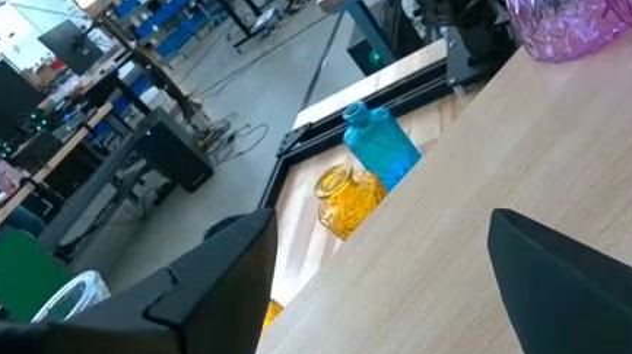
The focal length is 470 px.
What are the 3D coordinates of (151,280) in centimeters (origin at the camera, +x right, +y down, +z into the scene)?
(-2.4, 1.5, 7.2)

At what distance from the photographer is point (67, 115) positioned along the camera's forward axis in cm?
375.9

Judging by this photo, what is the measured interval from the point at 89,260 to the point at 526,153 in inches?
151.93

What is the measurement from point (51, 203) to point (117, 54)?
5.049ft

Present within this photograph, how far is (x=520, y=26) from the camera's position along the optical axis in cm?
28.9

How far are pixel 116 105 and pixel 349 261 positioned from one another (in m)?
4.01

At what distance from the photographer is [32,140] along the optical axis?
11.066ft

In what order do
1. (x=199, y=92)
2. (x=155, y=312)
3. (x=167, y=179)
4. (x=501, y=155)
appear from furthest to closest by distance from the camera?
(x=199, y=92)
(x=167, y=179)
(x=501, y=155)
(x=155, y=312)

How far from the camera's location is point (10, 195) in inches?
125.47

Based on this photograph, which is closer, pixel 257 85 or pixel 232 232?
pixel 232 232

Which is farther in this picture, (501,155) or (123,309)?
(501,155)

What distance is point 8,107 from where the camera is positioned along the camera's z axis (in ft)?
11.83

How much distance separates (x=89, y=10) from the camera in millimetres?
4476

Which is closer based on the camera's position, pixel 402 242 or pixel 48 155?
pixel 402 242

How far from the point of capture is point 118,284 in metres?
3.28

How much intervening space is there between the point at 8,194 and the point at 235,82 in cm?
244.1

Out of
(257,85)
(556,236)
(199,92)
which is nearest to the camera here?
(556,236)

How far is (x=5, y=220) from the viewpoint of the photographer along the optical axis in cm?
316.2

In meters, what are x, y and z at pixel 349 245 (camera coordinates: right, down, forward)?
(0.021, 0.042, 0.295)

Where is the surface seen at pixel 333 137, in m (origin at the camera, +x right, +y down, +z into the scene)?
(0.029, -0.063, 0.742)

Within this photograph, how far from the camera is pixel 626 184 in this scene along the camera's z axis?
0.20 m

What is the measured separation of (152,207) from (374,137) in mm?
3699

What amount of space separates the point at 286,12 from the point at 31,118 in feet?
10.06
